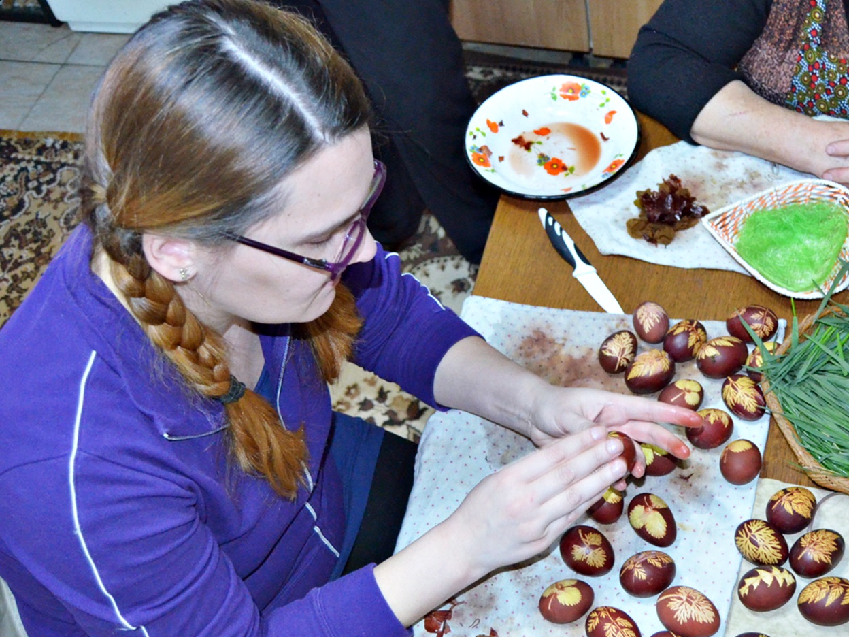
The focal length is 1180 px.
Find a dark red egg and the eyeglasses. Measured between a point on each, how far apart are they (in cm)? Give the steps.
Dark red egg: pixel (688, 613), depth: about 92.8 cm
Eyeglasses: pixel (348, 237), depth: about 90.5 cm
Gap across the image: about 39.5 cm
Depth gap = 92.8 - 90.5 = 2.3 cm
Total distance = sqrt(gap across the image^2 + depth gap^2) = sqrt(39.5^2 + 2.3^2) = 39.6 cm
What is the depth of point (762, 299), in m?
1.11
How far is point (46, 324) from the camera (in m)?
0.87
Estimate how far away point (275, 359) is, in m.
1.01
